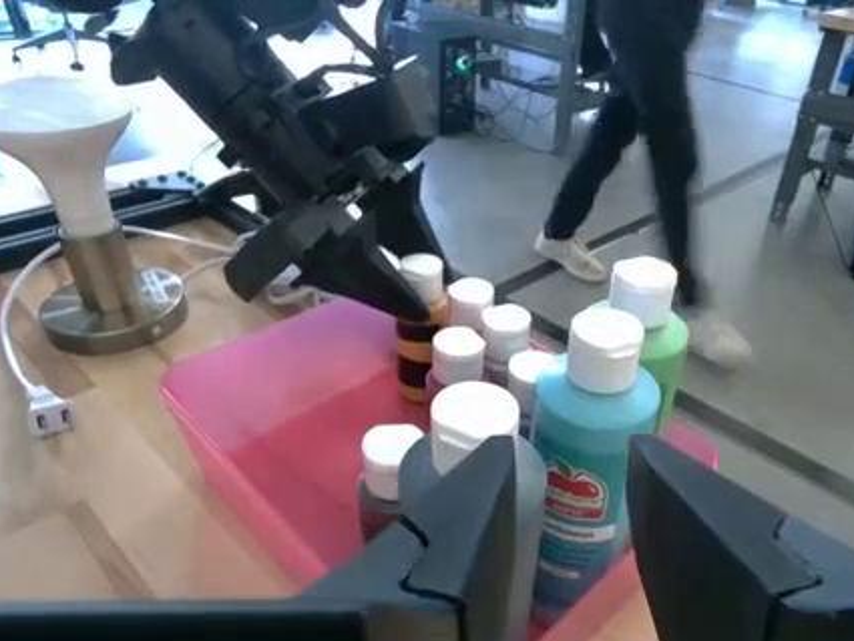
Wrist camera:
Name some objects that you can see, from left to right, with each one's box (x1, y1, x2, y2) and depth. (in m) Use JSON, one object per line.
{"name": "white power plug", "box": [28, 386, 72, 438], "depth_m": 0.395}
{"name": "small paint bottle", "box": [358, 424, 424, 543], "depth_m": 0.272}
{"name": "small paint bottle", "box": [426, 326, 486, 400], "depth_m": 0.333}
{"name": "small paint bottle", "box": [482, 303, 532, 386], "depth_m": 0.355}
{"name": "small paint bottle", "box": [506, 350, 557, 438], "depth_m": 0.325}
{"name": "teal paint bottle", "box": [532, 307, 661, 625], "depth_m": 0.247}
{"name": "green paint bottle", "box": [607, 255, 689, 432], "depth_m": 0.271}

